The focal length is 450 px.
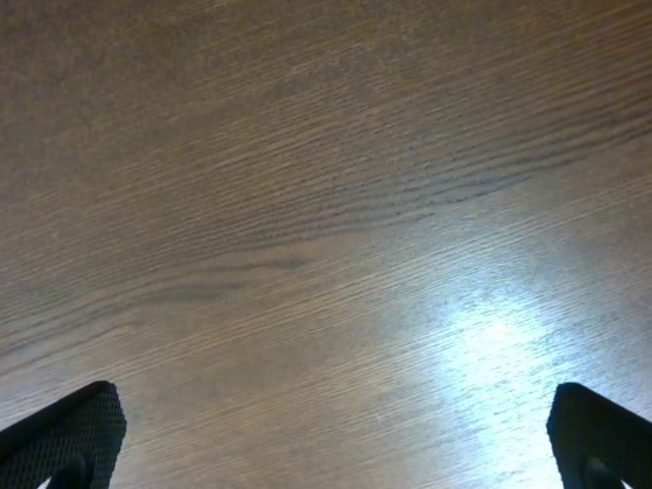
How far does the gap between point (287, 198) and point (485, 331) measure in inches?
5.77

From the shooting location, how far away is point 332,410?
28.0 centimetres

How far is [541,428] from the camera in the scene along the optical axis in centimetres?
29.7

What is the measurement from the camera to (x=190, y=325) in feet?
0.840

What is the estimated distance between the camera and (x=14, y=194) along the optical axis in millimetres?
228

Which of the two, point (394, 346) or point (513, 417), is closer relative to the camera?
point (394, 346)

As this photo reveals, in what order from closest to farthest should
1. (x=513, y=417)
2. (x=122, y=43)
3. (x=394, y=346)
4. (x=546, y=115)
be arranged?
(x=122, y=43) → (x=546, y=115) → (x=394, y=346) → (x=513, y=417)

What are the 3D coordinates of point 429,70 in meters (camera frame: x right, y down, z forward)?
(0.053, -0.089, 0.225)

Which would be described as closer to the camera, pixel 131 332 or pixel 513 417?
pixel 131 332

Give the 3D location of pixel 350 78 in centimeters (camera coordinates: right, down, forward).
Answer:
(1.3, -8.4, 22.4)

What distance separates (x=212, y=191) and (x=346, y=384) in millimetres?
142

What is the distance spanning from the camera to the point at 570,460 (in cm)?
8.6

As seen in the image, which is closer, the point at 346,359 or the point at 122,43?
the point at 122,43

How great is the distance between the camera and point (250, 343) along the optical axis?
0.860 feet

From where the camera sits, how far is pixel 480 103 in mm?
232

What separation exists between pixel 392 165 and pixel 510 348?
0.141 metres

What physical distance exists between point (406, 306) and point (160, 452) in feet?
0.589

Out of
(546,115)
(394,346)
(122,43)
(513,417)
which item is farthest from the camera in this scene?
(513,417)

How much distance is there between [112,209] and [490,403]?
257mm

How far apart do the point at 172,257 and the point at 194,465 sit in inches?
5.52

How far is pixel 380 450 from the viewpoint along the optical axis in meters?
0.292

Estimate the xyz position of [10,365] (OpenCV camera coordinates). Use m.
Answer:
(-0.180, 0.069, 0.255)

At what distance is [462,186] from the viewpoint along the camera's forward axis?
0.244 meters
